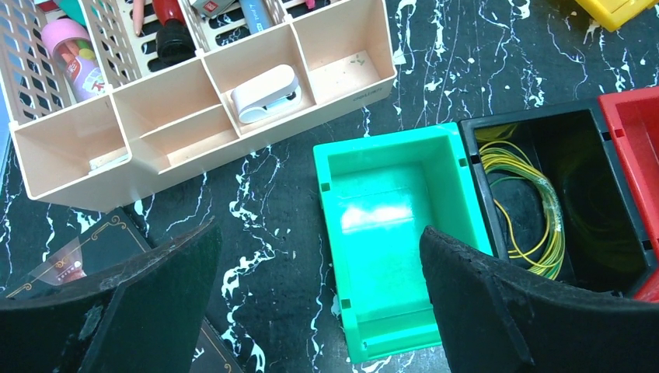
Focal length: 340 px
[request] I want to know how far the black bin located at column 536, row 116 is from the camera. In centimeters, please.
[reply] 27.3 centimeters
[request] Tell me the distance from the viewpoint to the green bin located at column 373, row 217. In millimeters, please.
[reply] 336 millimeters
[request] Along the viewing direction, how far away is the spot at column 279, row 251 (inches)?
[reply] 13.1 inches
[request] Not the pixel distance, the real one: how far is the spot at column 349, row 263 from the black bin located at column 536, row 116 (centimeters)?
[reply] 20.7 centimeters
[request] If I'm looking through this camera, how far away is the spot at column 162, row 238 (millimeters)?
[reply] 337 millimeters
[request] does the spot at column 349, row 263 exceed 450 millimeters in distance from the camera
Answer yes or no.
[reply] No
